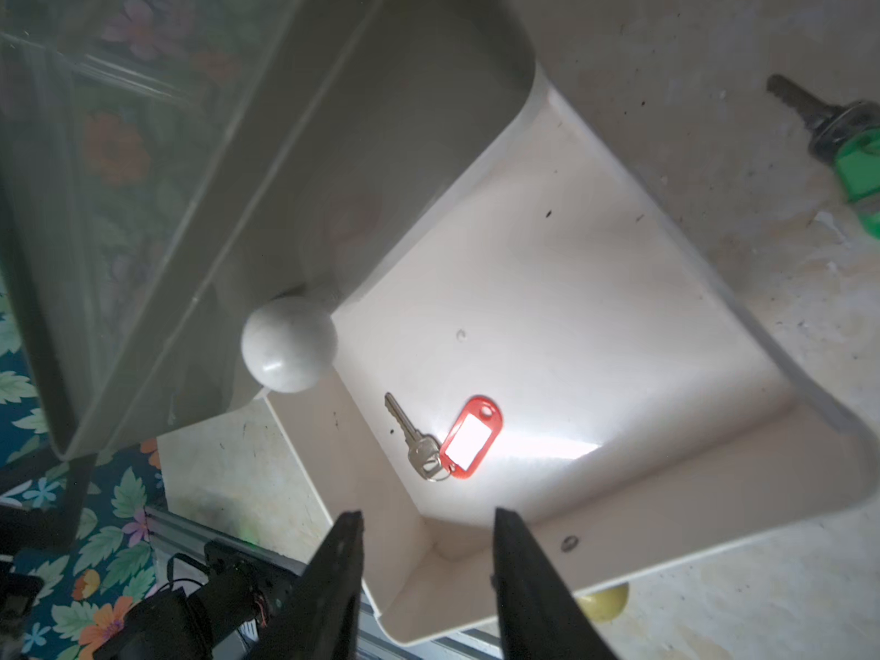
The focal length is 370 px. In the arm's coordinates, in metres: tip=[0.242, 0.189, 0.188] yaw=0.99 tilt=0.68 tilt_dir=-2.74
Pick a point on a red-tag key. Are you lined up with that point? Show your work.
Red-tag key: at (472, 439)
Going straight down, the gripper lands at: (537, 413)
Gap right in the image ≈ -0.033 m
Gap up in the image ≈ -0.019 m
Image right, in the arm's axes = (cos(yaw), sin(yaw)) = (cos(0.99), sin(0.99)) = (0.549, 0.836)
Image up, in the arm's axes = (-sin(yaw), cos(yaw)) = (-0.836, 0.549)
Move = gap right * image right + gap up * image up = -0.033 * (0.549, 0.836) + (-0.019) * (-0.836, 0.549) = (-0.002, -0.038) m
Target = tip + move = (0.242, 0.189) + (-0.002, -0.038) = (0.240, 0.151) m
Length of the move = sqrt((-0.002)^2 + (-0.038)^2) = 0.038 m
Lined up (within 0.02 m)? 0.038 >= 0.02, so no
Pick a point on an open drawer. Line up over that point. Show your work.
Open drawer: at (674, 319)
Going straight down, the gripper lands at: (537, 413)
Gap right in the image ≈ 0.052 m
Gap up in the image ≈ 0.046 m
Image right, in the arm's axes = (cos(yaw), sin(yaw)) = (cos(0.99), sin(0.99)) = (0.549, 0.836)
Image up, in the arm's axes = (-sin(yaw), cos(yaw)) = (-0.836, 0.549)
Move = gap right * image right + gap up * image up = 0.052 * (0.549, 0.836) + 0.046 * (-0.836, 0.549) = (-0.010, 0.069) m
Target = tip + move = (0.242, 0.189) + (-0.010, 0.069) = (0.232, 0.258) m
Length of the move = sqrt((-0.010)^2 + 0.069^2) = 0.070 m
Lined up before the move (within 0.02 m)? 0.070 >= 0.02, so no
